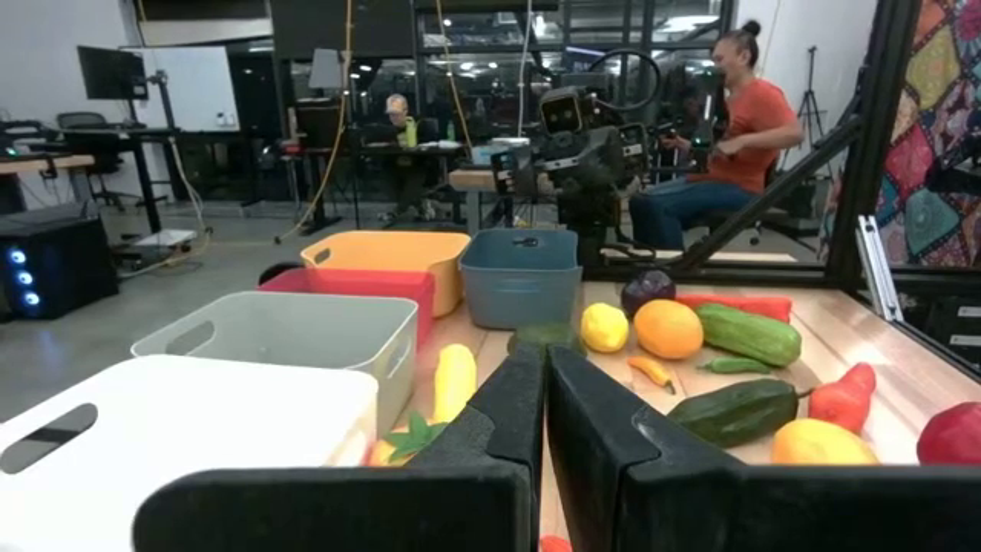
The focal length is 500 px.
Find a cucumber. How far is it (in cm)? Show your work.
Position in the image: (747, 335)
Endpoints: (740, 354), (753, 315)
Span in the image = √((753 − 740)² + (354 − 315)²) = 41 px
Real span ≈ 4.2 cm
Depth = focal length × real span / span in the image = 500 × 4.2 / 41 = 51.2 cm
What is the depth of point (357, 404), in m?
0.298
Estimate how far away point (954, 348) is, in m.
0.703
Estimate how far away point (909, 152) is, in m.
2.288
